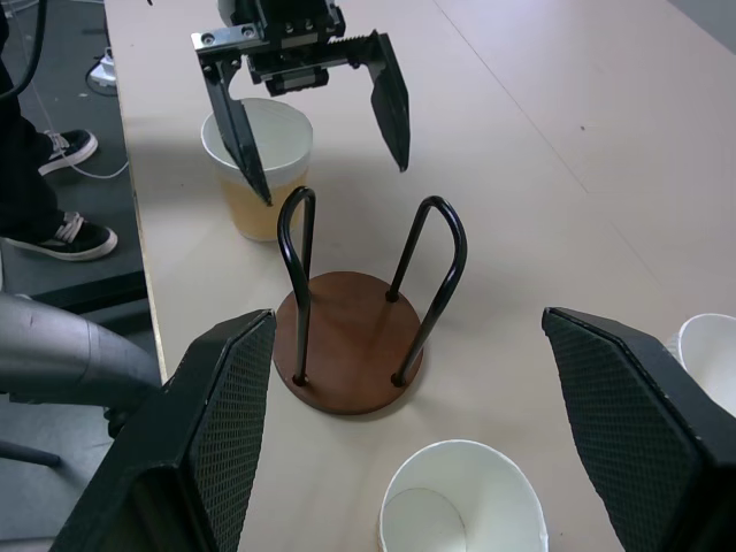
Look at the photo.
Q1. Give the depth of the surface at (220, 439) relative to the camera. Use mm.
A1. 68

Q2. How far is the surface at (484, 453) from me, looking through this camera? Use mm.
A2. 215

Q3. Depth estimate for the surface at (719, 140), please. Use mm.
A3. 510

Q4. please estimate depth for the surface at (397, 292)
Use mm.
A4. 323

Q5. Camera-to-surface at (618, 293) range? Use mm.
A5. 373

Q6. Say which is nearer to the lens: the surface at (36, 336) or the surface at (722, 132).
A6. surface at (36, 336)

